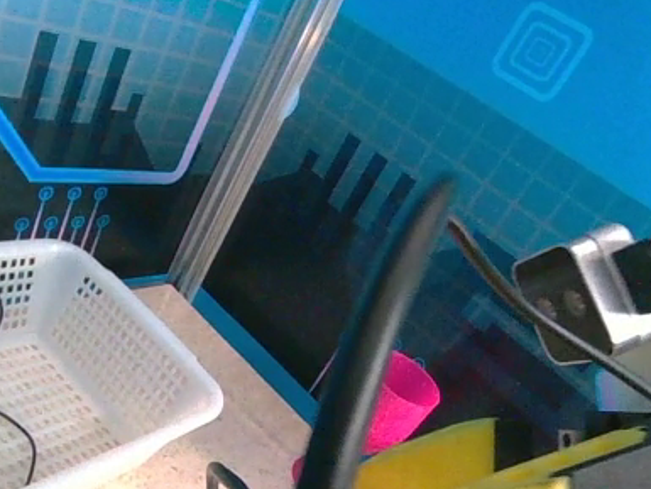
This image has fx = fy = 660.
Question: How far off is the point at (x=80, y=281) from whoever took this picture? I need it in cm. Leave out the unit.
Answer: 65.0

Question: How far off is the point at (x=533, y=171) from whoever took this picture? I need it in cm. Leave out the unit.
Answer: 69.3

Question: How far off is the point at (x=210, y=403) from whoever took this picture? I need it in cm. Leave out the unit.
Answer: 56.4

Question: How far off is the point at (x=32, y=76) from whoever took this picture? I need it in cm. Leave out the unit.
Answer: 59.7

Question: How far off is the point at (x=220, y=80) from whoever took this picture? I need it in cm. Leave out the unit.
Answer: 78.5

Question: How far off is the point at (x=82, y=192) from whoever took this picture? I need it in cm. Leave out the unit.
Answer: 72.6

